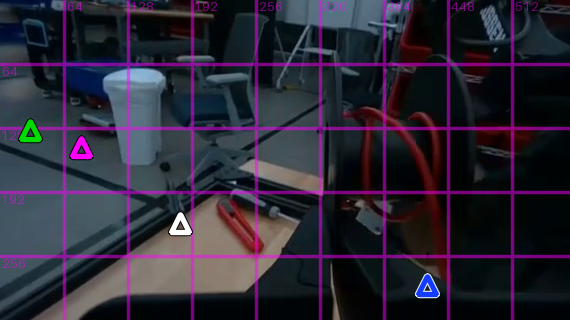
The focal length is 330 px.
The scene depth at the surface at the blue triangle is 5.7 cm.
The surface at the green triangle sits 291.3 cm from the camera.
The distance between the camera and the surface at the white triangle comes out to 57.0 cm.
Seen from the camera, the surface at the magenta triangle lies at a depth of 268.2 cm.
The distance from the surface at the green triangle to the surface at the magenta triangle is 62.4 cm.
